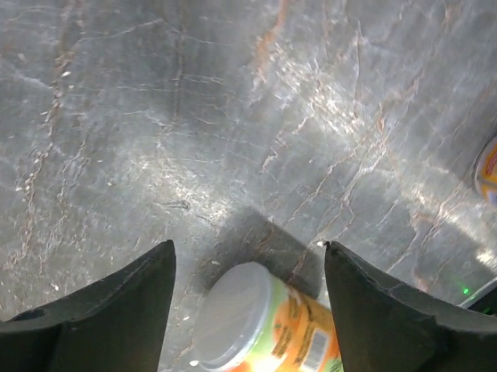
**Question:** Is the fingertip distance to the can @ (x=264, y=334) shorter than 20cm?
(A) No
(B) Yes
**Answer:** B

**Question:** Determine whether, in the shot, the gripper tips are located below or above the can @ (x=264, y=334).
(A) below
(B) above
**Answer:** B

